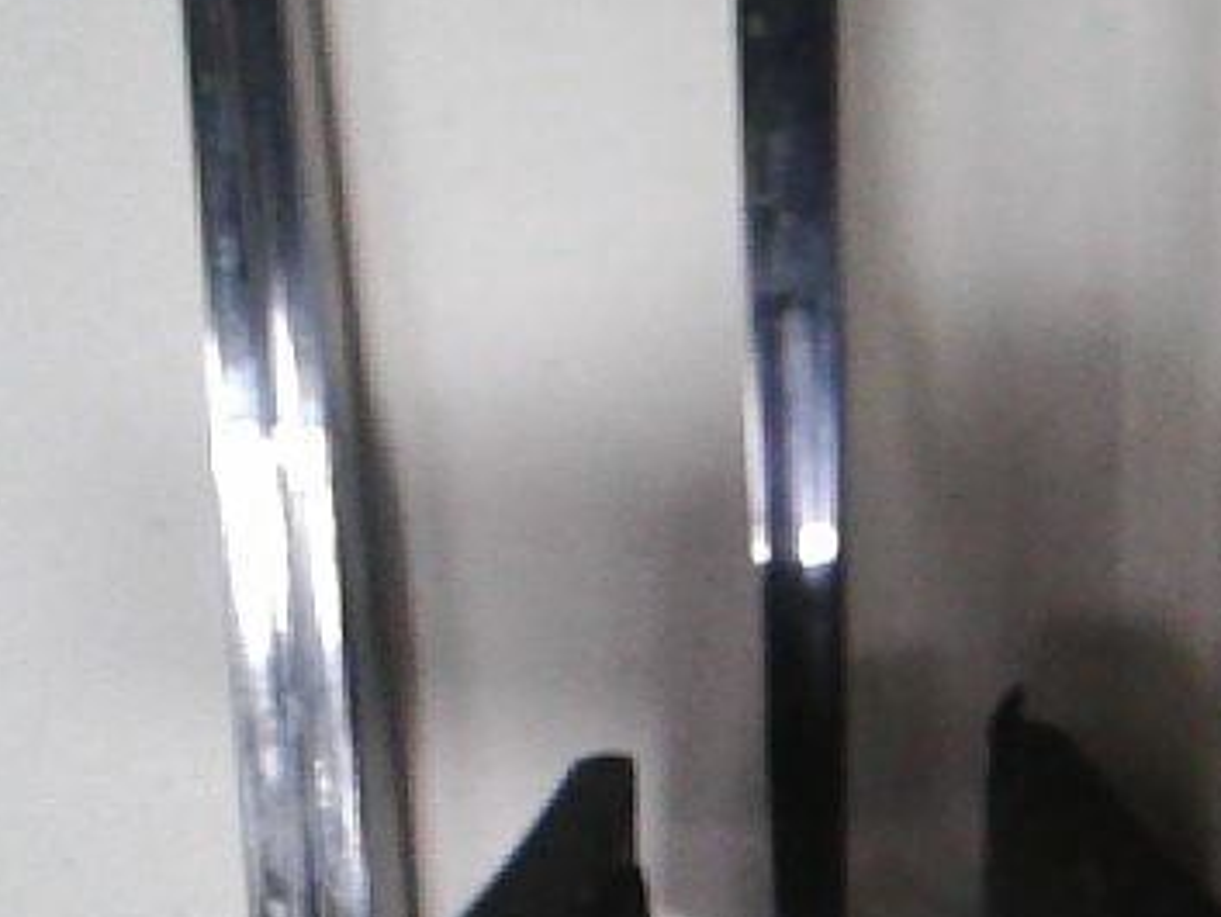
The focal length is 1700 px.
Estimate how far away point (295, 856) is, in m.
0.140
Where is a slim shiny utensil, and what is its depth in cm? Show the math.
Pixel: (323, 787)
Endpoints: (206, 352), (351, 340)
Size in pixels = √((351 − 206)² + (352 − 340)²) = 145 px
True size ≈ 1.2 cm
Depth = focal length × true size / size in pixels = 1700 × 1.2 / 145 = 14.1 cm
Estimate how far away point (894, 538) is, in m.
0.122
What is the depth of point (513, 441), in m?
0.127
